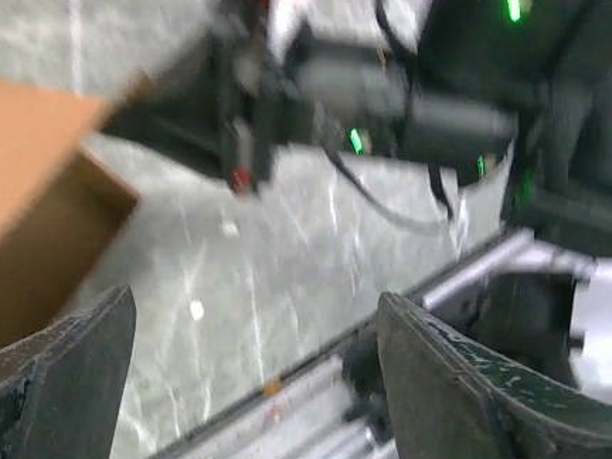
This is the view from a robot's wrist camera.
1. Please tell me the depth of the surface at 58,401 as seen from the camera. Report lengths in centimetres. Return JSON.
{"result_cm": 9.8}
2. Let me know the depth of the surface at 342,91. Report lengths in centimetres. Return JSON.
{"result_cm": 24.4}
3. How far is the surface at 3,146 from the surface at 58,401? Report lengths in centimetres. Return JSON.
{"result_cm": 22.0}
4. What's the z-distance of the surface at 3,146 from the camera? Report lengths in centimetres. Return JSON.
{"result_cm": 27.3}
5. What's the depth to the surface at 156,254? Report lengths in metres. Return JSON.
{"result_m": 0.396}
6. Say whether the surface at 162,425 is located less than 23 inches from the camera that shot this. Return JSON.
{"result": true}
